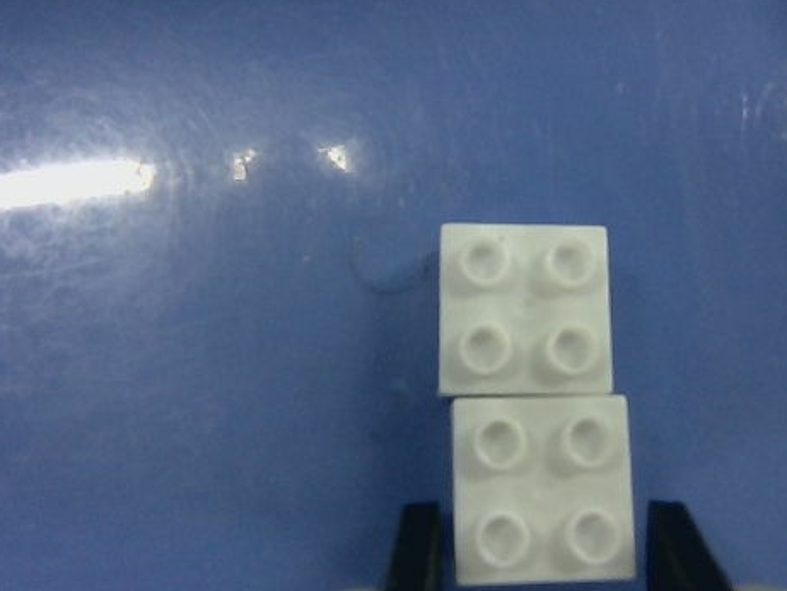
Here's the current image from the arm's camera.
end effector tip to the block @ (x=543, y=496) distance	28 millimetres
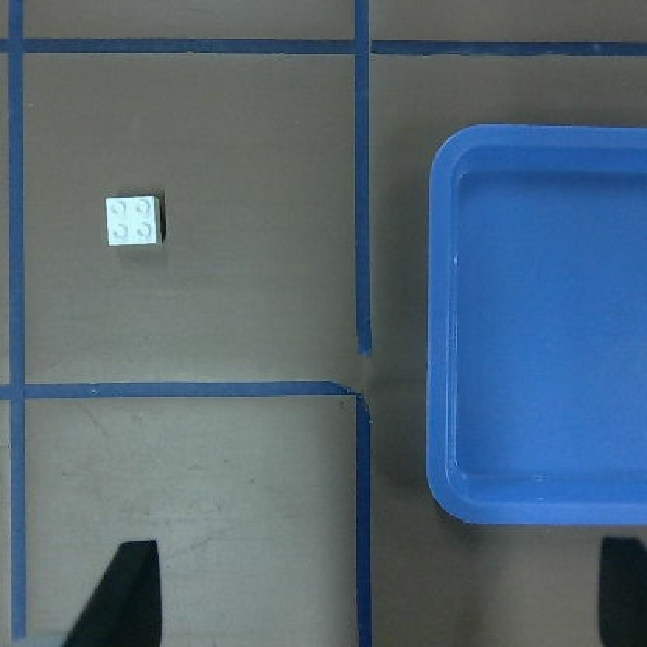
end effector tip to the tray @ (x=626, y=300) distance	405 millimetres
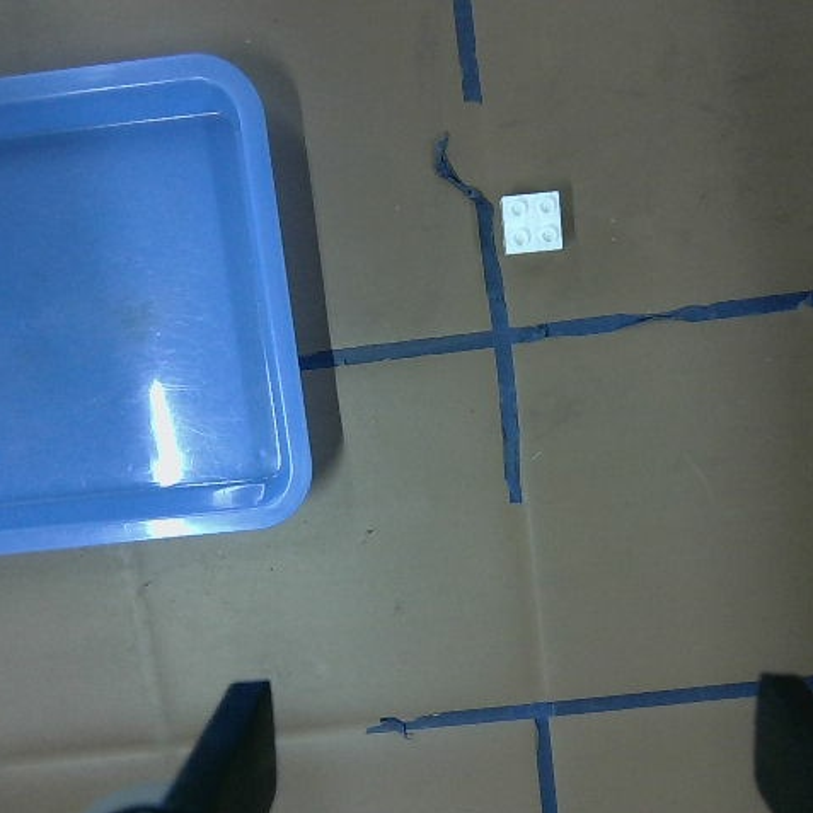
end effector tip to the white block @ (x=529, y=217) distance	321 millimetres
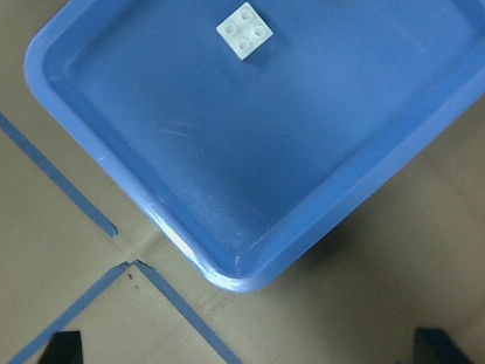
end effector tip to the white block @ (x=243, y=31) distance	297 millimetres
